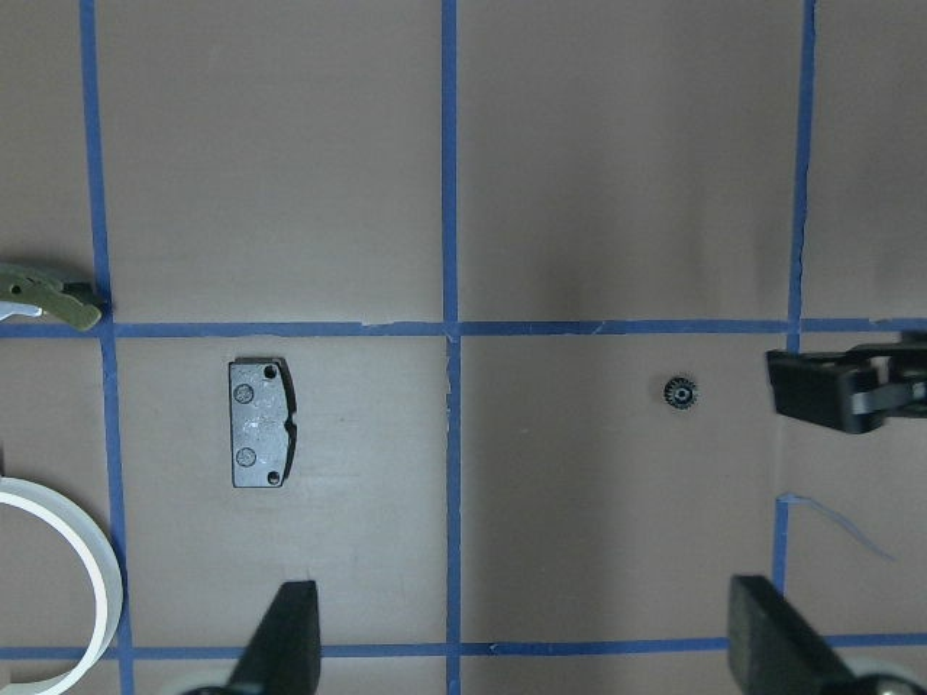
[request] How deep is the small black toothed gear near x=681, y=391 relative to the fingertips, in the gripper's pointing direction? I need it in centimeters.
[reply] ~26.3cm
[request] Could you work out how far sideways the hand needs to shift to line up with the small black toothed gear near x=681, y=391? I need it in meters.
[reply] 0.122m right
